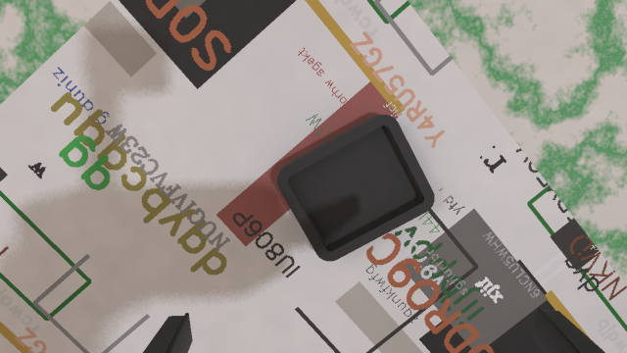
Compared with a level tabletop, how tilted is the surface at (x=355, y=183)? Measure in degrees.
0

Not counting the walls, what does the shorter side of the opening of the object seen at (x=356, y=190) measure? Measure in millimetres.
55

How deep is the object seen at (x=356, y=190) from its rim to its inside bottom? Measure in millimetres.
11

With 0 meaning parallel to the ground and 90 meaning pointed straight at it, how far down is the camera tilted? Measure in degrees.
81

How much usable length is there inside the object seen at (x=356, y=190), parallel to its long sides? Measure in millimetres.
71

